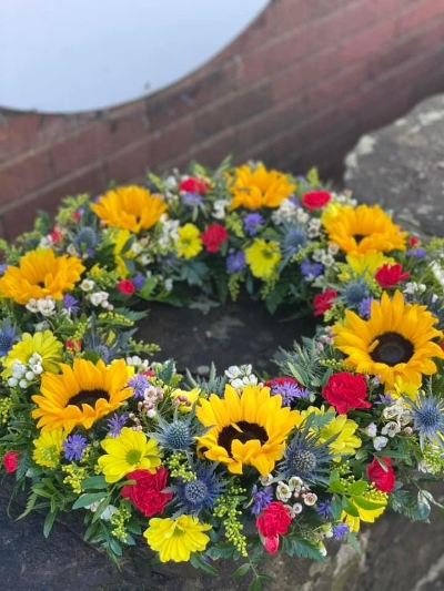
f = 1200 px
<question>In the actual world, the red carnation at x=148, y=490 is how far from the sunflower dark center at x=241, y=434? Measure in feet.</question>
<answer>About 0.4 ft.</answer>
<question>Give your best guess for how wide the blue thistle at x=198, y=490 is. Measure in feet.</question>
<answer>About 0.2 ft.</answer>
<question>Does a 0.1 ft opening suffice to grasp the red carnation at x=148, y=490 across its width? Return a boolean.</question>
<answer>False</answer>
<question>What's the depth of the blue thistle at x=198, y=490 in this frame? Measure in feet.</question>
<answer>About 4.1 ft.</answer>
